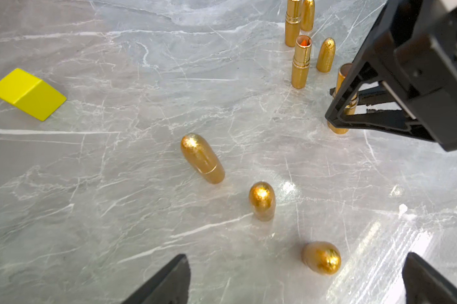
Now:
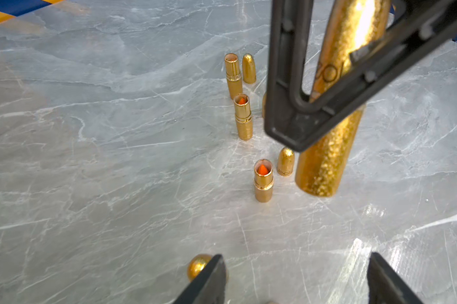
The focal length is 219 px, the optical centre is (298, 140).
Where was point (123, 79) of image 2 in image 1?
[182, 12]
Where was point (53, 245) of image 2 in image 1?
[123, 155]
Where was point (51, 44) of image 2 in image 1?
out of view
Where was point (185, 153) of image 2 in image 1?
[239, 92]
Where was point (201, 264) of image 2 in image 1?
[264, 190]
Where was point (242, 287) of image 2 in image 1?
[286, 225]
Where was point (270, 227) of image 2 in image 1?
[316, 176]
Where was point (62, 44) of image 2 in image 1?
out of view
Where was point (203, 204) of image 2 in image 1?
[254, 143]
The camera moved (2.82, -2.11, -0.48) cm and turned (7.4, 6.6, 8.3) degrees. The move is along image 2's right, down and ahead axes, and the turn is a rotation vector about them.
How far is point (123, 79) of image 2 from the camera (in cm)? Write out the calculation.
In image 1: (182, 12)
Lens distortion: small, but non-square pixels can throw off triangulation
Estimated depth ≈ 29.9 cm
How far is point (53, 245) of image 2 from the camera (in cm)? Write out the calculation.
In image 1: (123, 155)
Lens distortion: small, but non-square pixels can throw off triangulation
Estimated depth ≈ 19.1 cm
